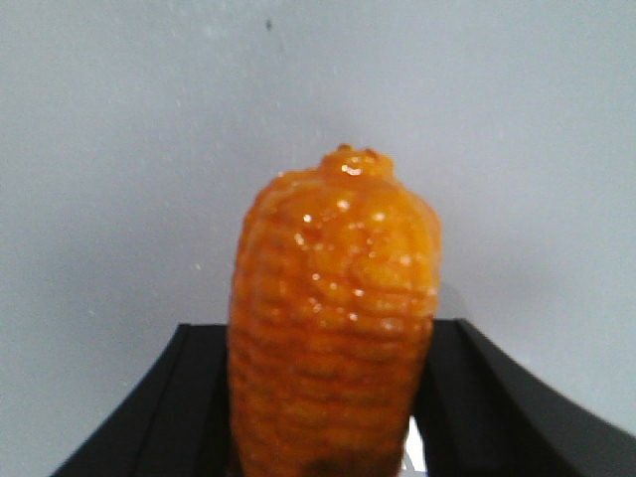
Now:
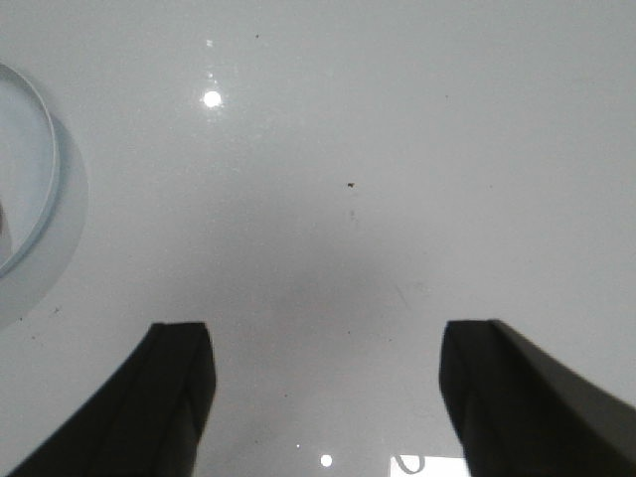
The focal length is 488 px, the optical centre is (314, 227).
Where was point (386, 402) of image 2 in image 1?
out of view
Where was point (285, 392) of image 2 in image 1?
out of view
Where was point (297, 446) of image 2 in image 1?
out of view
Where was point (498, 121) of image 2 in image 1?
out of view
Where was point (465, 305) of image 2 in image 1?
out of view
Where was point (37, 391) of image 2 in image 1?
out of view
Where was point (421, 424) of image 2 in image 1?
out of view
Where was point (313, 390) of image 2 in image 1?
out of view
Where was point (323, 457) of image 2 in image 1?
out of view
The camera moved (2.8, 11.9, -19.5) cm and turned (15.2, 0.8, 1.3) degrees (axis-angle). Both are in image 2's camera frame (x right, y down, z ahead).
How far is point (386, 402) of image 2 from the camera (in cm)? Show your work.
Same point in image 1: out of view, so can't triangulate
Depth ≈ 29.4 cm
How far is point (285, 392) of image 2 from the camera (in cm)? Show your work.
Same point in image 1: out of view, so can't triangulate
Depth ≈ 29.9 cm
